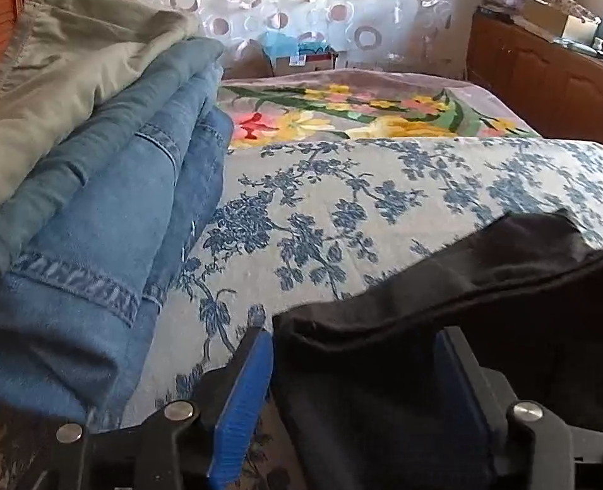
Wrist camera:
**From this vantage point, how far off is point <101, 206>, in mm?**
146

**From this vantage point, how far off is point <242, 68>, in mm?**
1867

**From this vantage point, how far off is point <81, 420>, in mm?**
126

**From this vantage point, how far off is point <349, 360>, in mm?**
163

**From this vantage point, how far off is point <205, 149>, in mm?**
266

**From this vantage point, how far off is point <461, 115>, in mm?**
1113

